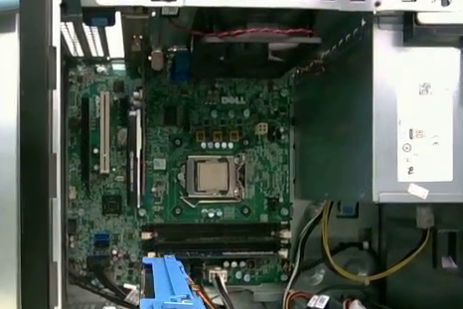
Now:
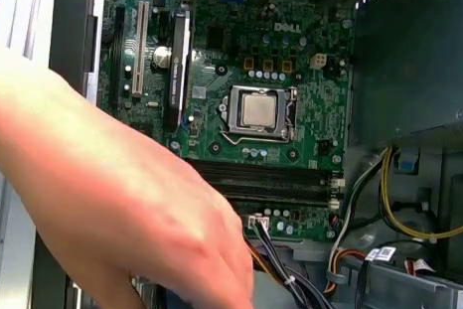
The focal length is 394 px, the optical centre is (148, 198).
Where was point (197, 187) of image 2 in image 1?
moved
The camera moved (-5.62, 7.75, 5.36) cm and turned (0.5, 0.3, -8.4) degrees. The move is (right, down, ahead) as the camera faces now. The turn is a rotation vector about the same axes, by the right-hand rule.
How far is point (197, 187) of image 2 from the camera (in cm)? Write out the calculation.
Match in image 1: it moved, so can't triangulate
Estimated depth ≈ 17.4 cm
